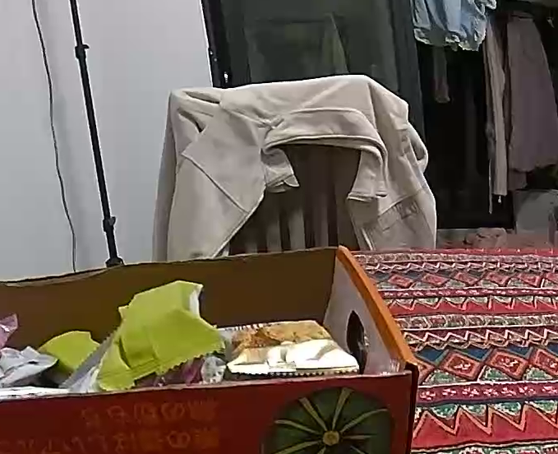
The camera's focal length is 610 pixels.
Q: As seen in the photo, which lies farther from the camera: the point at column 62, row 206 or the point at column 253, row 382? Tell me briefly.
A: The more distant is the point at column 62, row 206.
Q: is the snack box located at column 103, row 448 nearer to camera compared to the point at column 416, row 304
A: yep
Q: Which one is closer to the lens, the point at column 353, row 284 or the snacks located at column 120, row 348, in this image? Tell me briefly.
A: The snacks located at column 120, row 348, it seems.
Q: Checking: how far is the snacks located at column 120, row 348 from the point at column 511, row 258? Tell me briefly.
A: Around 57.0 cm.
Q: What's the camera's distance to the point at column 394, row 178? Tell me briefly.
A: It's roughly 125.5 cm from the lens.
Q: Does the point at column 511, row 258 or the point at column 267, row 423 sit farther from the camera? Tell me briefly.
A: The farther one is the point at column 511, row 258.
